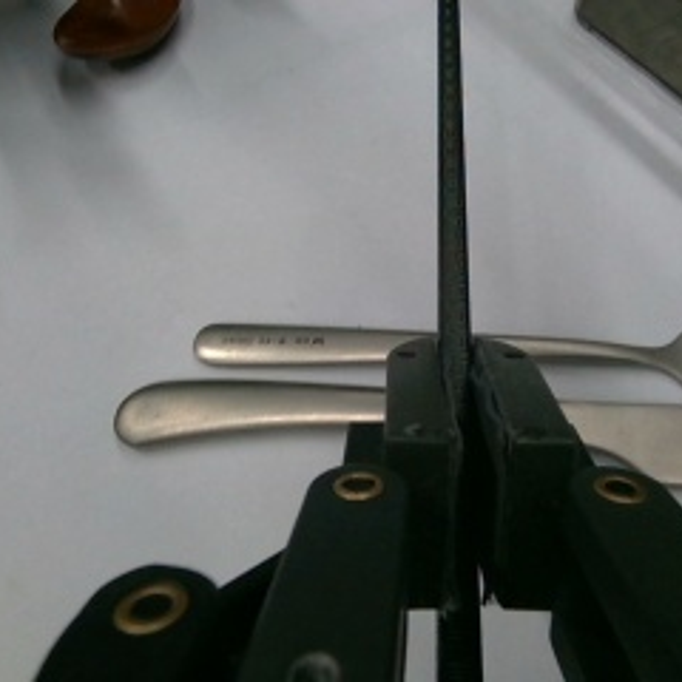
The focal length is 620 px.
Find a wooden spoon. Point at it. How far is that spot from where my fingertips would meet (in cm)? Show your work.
Where the fingertips would meet: at (440, 388), depth ≈ 11.2 cm
Wooden spoon: at (109, 29), depth ≈ 23.7 cm
Forward = object depth − fingertip depth = 23.7 − 11.2 = 12.5 cm
Right of the fingertips ≈ -11.8 cm
Down from the fingertips ≈ -13.0 cm
Straight-line distance = √(forward² + right² + down²) = √(12.5² + (-11.8)² + (-13.0)²) = 21.6 cm
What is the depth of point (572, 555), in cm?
6.6
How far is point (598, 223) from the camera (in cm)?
18.8
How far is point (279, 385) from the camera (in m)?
0.166
